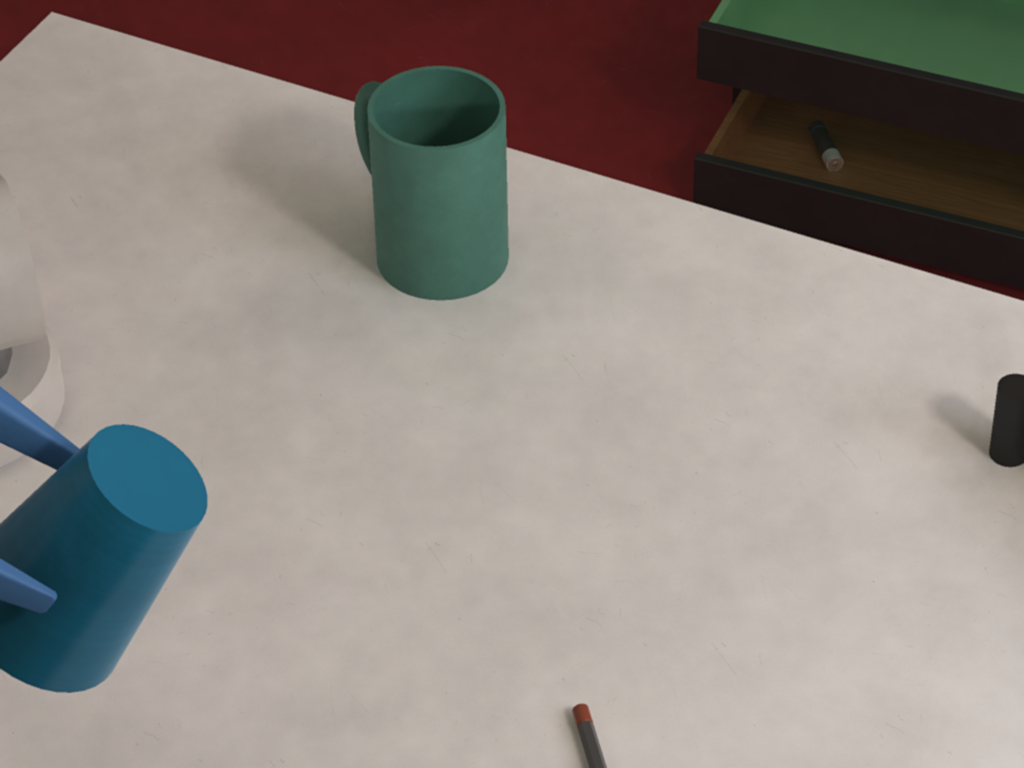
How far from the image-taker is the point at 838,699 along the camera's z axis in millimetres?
1440

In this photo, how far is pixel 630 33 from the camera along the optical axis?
3.282 m

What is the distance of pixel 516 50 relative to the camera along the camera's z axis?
3.262m

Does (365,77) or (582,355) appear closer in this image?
(582,355)

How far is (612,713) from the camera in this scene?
1.436m

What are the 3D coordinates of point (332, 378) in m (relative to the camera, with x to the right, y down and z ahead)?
(-0.098, -0.003, 1.616)

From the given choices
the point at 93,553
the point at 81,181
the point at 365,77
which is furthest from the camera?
the point at 365,77

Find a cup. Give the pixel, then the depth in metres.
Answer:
[96, 554], 1.179 metres

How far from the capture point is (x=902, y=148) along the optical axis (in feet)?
10.153

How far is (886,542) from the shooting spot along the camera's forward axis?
1.518 meters

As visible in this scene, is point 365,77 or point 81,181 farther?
point 365,77

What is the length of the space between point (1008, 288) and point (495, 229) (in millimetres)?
1401

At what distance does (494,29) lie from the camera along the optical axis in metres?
3.291

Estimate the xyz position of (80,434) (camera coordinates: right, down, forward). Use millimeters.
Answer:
(-231, 27, 1587)

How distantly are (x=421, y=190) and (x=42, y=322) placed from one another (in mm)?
221

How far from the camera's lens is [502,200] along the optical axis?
1644mm

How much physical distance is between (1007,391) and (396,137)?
0.376 m

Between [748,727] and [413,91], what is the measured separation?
0.431 meters
